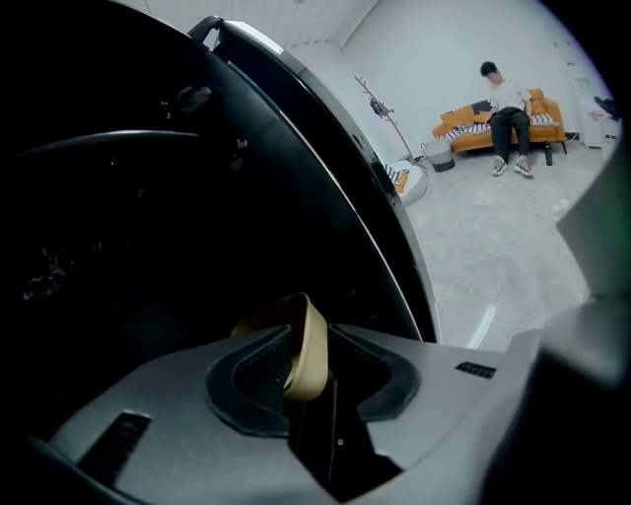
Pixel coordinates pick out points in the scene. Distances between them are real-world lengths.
<question>Point <399, 169> is how far from point <436, 174>? Tell me briefly.</question>
<answer>Estimated: 54 cm.</answer>
<question>Find the depth of point <391, 151>. Tell me briefly.</question>
<answer>Around 206 cm.</answer>
<question>Estimate how far point <413, 147> lies from point <433, 220> in the physical scene. Tell me briefly.</question>
<answer>Straight line: 200 cm.</answer>
